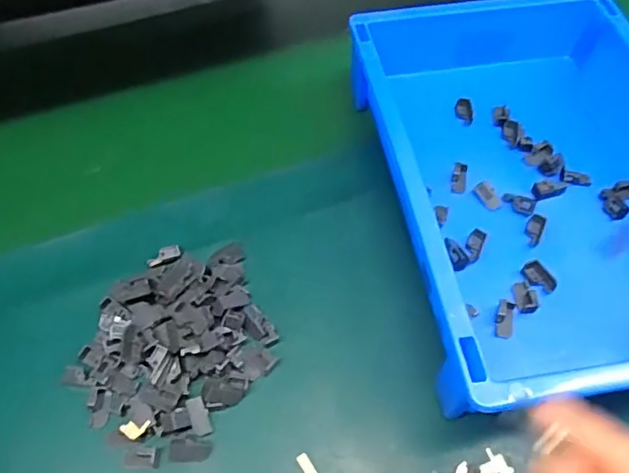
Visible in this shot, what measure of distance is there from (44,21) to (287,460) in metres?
0.517

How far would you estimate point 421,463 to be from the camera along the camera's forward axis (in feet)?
1.016

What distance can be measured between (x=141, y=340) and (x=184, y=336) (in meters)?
0.026

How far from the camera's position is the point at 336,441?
12.43 inches

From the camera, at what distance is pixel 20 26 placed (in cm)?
57.8

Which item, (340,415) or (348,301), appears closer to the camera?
(340,415)

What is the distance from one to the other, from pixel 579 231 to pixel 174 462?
30.4 cm

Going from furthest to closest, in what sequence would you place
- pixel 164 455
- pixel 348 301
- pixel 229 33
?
pixel 229 33 → pixel 348 301 → pixel 164 455

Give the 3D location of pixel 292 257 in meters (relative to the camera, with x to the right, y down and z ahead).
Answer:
(-0.015, 0.014, 0.376)

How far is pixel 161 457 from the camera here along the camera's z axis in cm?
30.7

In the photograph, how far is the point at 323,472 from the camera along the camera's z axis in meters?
0.308

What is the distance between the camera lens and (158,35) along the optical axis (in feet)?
1.863

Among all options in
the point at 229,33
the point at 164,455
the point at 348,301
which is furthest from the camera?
the point at 229,33

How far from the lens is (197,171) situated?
452mm

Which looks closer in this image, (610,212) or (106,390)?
(106,390)

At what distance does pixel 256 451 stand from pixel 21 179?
0.866 ft

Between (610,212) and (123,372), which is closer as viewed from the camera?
(123,372)

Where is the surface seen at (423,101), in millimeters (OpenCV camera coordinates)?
(87, -107, 438)

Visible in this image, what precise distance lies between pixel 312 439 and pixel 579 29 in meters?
0.379

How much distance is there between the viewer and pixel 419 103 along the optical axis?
1.431 feet

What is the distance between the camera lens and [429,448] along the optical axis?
0.313 metres

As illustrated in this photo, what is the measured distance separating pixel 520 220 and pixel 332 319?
0.489ft

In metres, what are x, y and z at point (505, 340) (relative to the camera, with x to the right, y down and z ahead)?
(0.116, 0.063, 0.334)
